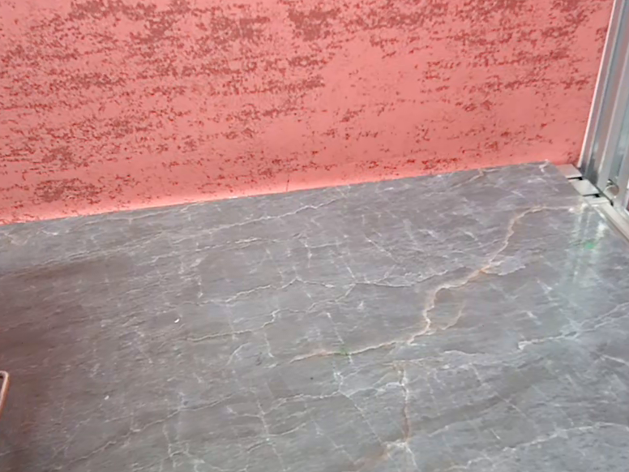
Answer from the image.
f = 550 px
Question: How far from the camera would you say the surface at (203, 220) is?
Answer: about 42.6 centimeters

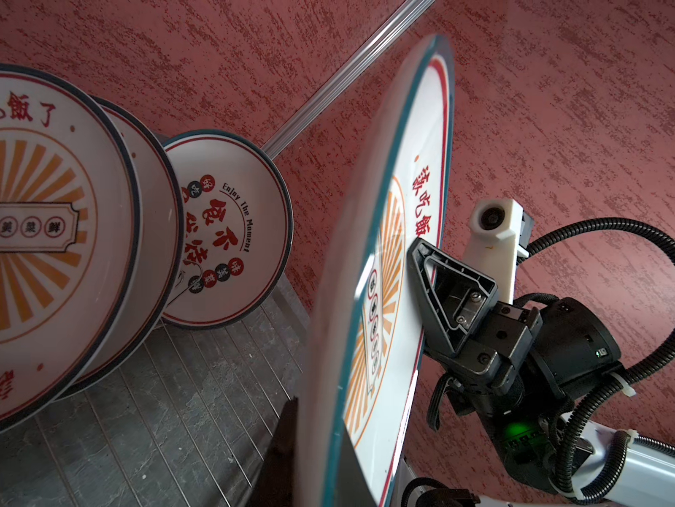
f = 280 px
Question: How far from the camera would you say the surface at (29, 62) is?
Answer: about 35.0 centimeters

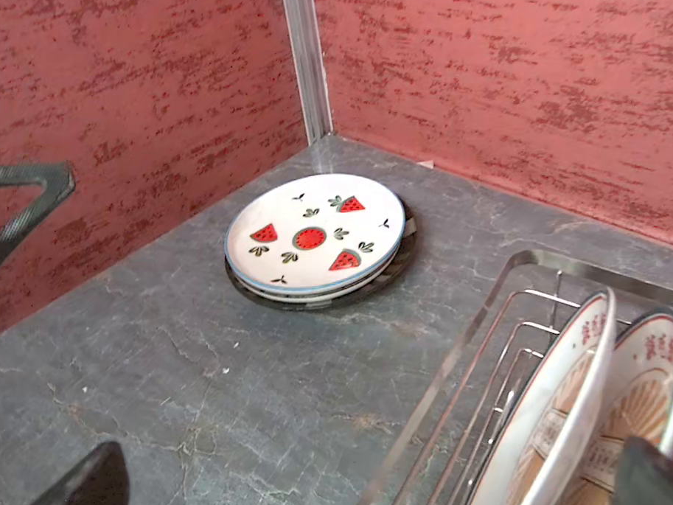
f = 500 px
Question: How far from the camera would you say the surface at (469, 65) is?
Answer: about 61.1 centimeters

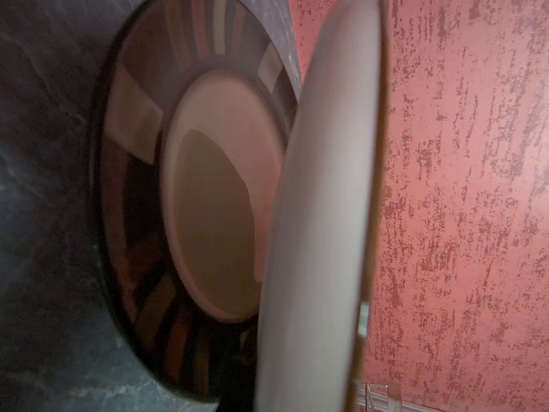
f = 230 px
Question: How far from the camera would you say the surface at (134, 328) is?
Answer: about 7.8 centimeters

